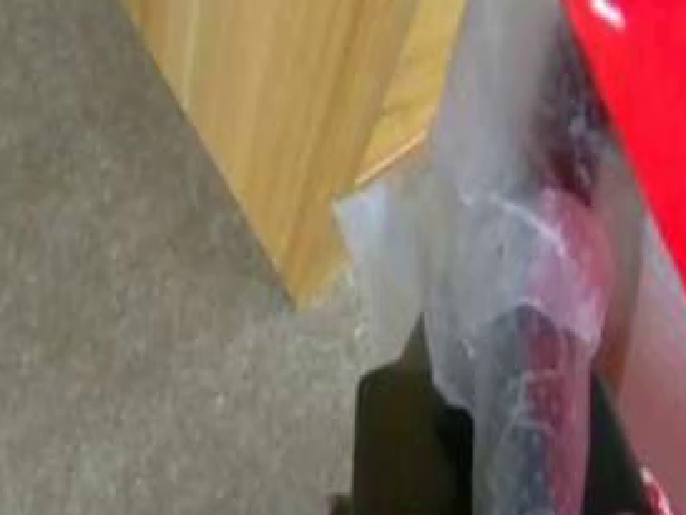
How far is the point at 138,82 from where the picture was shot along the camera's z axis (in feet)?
1.726

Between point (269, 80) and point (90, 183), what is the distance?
0.431 ft

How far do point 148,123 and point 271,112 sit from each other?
11.4 cm

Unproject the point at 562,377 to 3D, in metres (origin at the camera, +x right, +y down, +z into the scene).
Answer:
(0.030, 0.012, 0.109)

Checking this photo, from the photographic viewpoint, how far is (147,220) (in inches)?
19.29

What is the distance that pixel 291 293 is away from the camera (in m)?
0.490

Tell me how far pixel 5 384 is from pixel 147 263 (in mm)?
92

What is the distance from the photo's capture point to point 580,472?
10.7 centimetres

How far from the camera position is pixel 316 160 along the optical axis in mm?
415

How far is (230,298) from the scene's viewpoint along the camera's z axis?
0.483 m

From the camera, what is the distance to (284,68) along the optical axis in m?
0.411

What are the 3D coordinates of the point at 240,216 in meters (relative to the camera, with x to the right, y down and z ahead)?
(-0.062, -0.018, 0.505)

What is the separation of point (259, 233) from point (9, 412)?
0.159 m

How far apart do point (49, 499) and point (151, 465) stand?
0.171 feet

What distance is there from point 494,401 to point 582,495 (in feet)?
0.050

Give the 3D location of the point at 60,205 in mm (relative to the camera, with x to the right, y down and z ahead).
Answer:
(-161, -22, 480)

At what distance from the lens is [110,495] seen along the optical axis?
423 millimetres

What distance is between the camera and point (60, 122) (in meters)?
0.501
